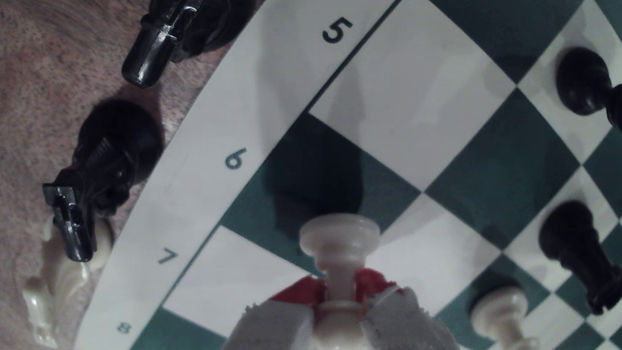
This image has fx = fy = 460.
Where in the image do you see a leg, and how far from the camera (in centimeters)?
Not in this picture
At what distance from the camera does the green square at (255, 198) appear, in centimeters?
11.0
